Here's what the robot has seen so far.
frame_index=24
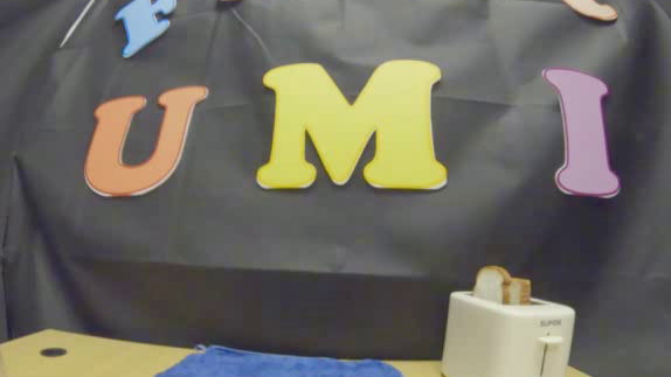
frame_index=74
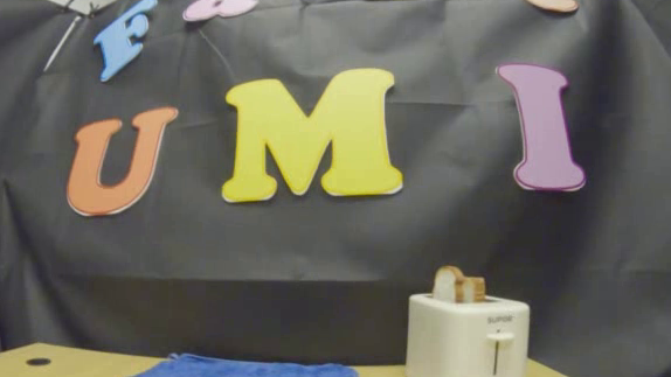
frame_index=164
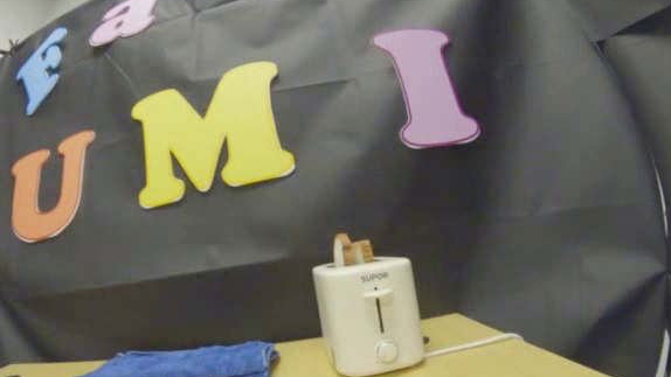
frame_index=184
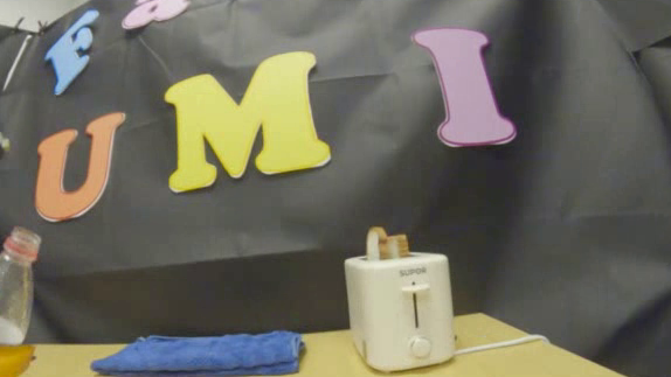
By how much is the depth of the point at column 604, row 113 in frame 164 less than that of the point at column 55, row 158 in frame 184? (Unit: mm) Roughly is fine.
184 mm.

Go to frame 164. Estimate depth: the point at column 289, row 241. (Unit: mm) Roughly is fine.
725 mm.

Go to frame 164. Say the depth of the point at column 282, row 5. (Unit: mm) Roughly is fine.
900 mm.

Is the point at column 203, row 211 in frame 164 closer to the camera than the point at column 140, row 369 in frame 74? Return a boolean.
False

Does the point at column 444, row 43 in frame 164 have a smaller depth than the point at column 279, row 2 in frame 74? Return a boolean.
True

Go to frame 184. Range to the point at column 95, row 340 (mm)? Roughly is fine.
713 mm.

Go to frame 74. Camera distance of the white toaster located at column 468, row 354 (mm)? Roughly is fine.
395 mm.

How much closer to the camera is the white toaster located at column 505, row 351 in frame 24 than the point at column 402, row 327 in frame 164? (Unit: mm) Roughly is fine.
62 mm.

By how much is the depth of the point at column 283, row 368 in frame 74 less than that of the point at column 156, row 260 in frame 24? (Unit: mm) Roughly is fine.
160 mm.

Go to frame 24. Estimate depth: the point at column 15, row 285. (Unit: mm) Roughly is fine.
687 mm.

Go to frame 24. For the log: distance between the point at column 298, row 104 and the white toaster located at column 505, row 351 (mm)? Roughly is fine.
654 mm.

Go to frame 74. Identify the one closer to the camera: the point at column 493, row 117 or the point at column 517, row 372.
The point at column 517, row 372.

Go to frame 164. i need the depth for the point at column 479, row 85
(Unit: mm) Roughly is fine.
740 mm.

